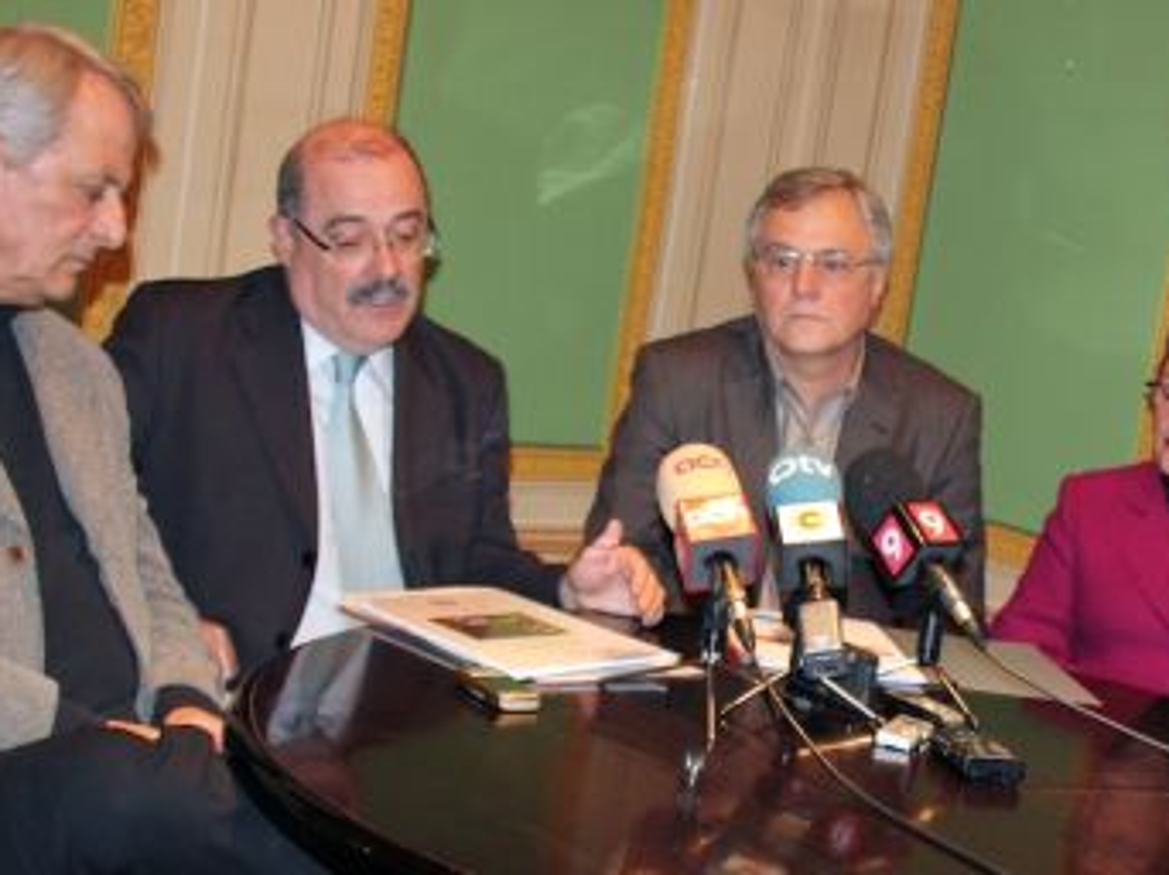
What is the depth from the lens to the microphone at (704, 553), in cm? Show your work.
Edges: (689, 442), (752, 660)
True size parallel to the image plane ≈ 25.8 cm
Apparent size = √((752 - 689)² + (660 - 442)²) = 227 px
Focal length ≈ 2250 px
Distance = focal length · true size / apparent size = 2250 · 25.8 / 227 = 255.7 cm
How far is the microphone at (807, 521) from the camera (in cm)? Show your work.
Edges: (775, 460), (792, 607)
True size parallel to the image plane ≈ 16.7 cm
Apparent size = √((792 - 775)² + (607 - 460)²) = 148 px
Distance = focal length · true size / apparent size = 2250 · 16.7 / 148 = 253.9 cm
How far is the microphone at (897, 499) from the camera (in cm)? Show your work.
Edges: (874, 448), (923, 628)
True size parallel to the image plane ≈ 21.7 cm
Apparent size = √((923 - 874)² + (628 - 448)²) = 187 px
Distance = focal length · true size / apparent size = 2250 · 21.7 / 187 = 261.1 cm
